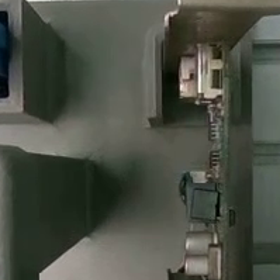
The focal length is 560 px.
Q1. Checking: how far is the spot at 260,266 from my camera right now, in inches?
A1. Depth: 8.6 in.

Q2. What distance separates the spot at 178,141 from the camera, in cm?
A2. It's roughly 21.8 cm from the lens.

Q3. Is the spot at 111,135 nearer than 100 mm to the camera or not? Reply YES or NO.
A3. NO

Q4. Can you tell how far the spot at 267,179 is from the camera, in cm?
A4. It's 21.9 cm away.

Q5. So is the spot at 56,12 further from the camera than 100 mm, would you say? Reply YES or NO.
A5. YES

